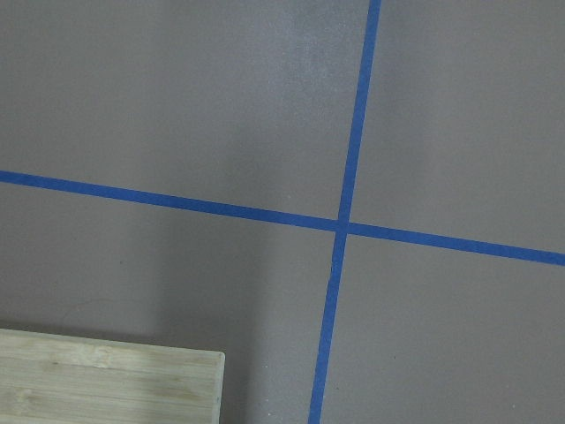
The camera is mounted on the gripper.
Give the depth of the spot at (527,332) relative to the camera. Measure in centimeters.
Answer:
35.5 centimeters.
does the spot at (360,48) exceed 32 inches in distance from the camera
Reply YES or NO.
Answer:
NO.
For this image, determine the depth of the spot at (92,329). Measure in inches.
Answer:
14.1 inches.
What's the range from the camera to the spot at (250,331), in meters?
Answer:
0.357 meters.
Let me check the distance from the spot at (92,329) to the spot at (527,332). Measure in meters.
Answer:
0.382 meters.
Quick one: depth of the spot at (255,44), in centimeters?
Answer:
37.2 centimeters.
